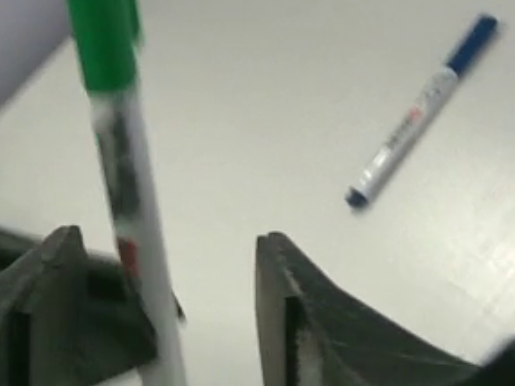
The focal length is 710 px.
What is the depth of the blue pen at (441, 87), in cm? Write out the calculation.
True span ≈ 14.4 cm
Opposite edges: (353, 206), (494, 17)
Span in pixels = √((494 − 353)² + (206 − 17)²) = 236 px
Distance = focal length × true span ÷ span in pixels = 710 × 14.4 ÷ 236 = 43.3 cm
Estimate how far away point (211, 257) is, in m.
0.44
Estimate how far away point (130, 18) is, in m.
0.13
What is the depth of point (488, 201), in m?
0.36
